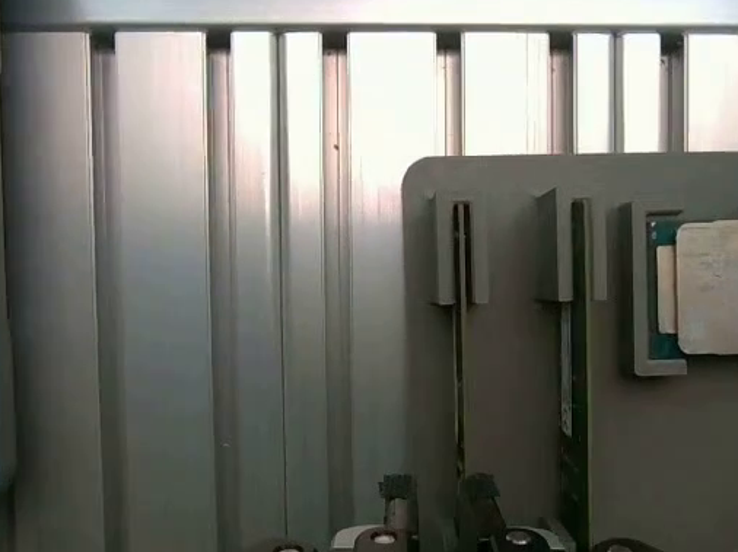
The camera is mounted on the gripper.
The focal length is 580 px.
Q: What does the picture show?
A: A gripper's fingertips reach over a grey plate holding two thin upright circuit boards and a processor-like chip, on a grooved metal surface.
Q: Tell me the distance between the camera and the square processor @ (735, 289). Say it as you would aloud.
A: one hundred seventy-six millimetres
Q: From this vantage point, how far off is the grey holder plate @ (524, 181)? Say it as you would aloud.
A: one hundred ninety-three millimetres
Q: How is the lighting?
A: Uneven, with bright glare near the top
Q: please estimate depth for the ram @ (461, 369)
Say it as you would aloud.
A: one hundred seventy-six millimetres
